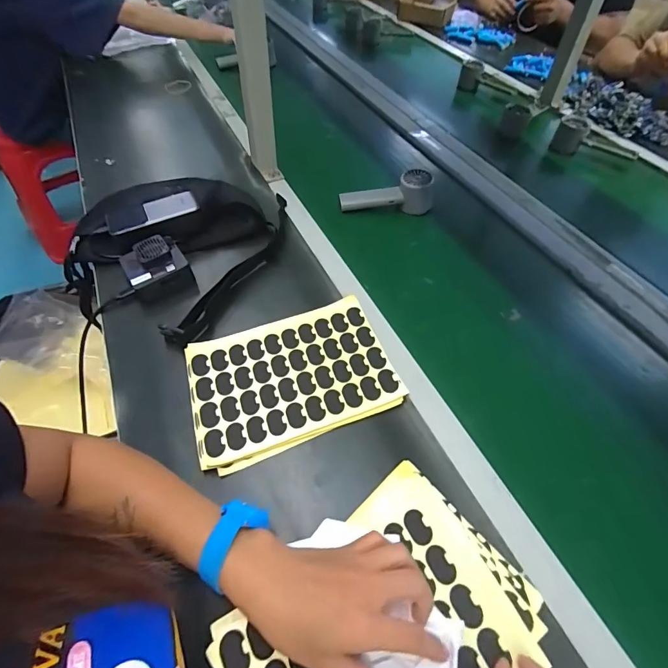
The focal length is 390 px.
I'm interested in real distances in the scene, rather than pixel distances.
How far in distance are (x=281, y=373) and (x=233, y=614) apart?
0.221m

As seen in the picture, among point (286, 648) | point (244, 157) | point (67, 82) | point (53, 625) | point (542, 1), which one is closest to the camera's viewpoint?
point (53, 625)

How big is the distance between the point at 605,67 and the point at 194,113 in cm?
116.8

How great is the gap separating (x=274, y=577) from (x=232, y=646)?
87 millimetres

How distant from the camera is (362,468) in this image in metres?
0.412

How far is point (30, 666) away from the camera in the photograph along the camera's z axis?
0.181 metres

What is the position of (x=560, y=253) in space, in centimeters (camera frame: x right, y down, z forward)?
(35.6, -12.9, 60.1)

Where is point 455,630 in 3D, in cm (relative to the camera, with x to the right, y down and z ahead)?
(9.6, 23.2, 33.6)

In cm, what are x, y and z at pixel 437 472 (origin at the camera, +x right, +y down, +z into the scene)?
(10.4, 13.6, 40.9)

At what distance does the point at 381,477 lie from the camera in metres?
0.404

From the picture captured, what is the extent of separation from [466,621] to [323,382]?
24.4 centimetres

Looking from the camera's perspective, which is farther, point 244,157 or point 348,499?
point 244,157

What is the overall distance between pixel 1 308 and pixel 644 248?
5.068 ft

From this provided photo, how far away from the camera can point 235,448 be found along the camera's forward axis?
0.420 metres

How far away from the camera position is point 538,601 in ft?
1.146

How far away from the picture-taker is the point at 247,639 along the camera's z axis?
1.107ft

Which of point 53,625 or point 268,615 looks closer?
point 53,625

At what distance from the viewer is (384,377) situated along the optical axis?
458 millimetres

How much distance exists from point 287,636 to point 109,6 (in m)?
1.221

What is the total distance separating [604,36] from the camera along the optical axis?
1.259 metres

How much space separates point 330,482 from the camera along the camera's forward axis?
0.409 meters

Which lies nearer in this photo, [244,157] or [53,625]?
[53,625]

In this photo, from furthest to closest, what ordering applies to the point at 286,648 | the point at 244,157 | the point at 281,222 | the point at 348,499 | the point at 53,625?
the point at 244,157
the point at 281,222
the point at 348,499
the point at 286,648
the point at 53,625
